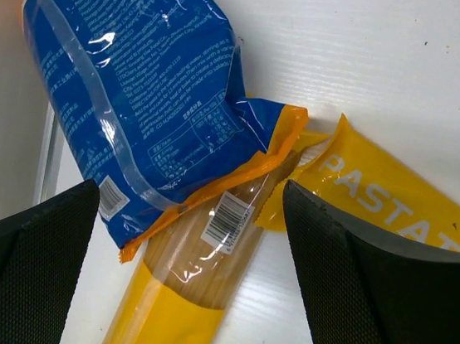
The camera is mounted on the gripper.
Is the gripper pointing at the yellow spaghetti packet seen at <355, 176> tightly enough, meaning within 5 cm? Return a boolean.

False

The yellow spaghetti packet seen at <355, 176>: still ahead of the fingertips after they advance 7.8 cm in the direction they face? Return a boolean.

False

